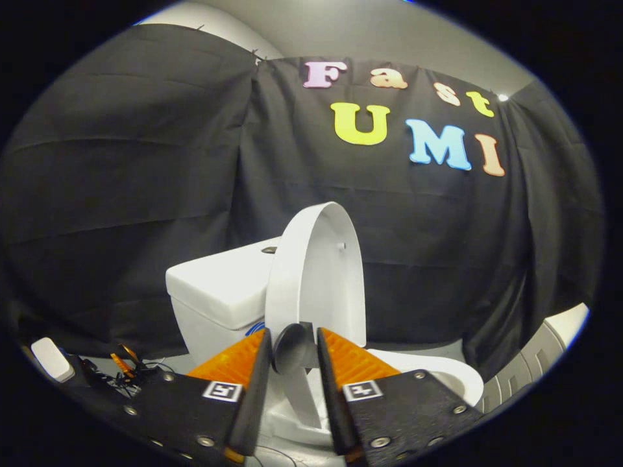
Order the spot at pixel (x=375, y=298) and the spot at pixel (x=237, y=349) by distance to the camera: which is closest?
the spot at pixel (x=237, y=349)
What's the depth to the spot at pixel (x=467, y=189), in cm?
83.3 centimetres
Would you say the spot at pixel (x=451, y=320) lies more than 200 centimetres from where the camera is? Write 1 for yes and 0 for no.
0
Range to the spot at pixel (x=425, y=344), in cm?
97.0 centimetres
